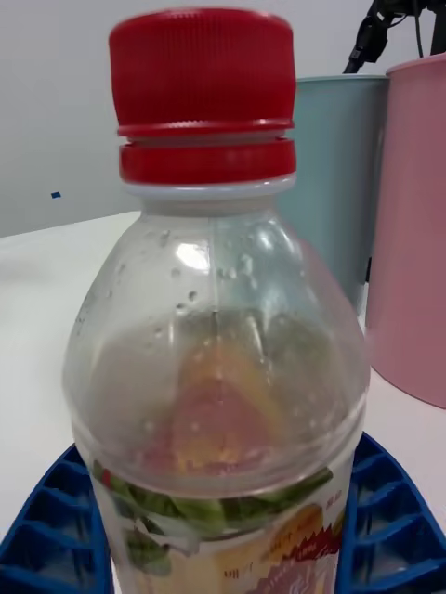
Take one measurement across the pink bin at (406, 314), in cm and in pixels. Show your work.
Physical span: about 22.2 cm
Edges: (406, 64), (406, 391)
Span in the image = 391 - 64 = 327 px
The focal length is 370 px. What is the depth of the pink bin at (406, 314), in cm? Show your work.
Distance from the camera = focal length * physical span / span in the image = 370 * 22.2 / 327 = 25.1 cm
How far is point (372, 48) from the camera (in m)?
0.82
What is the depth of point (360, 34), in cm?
81.9
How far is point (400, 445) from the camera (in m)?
0.23
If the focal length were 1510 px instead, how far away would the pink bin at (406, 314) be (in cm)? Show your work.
Distance from the camera = focal length * physical span / span in the image = 1510 * 22.2 / 327 = 102.5 cm
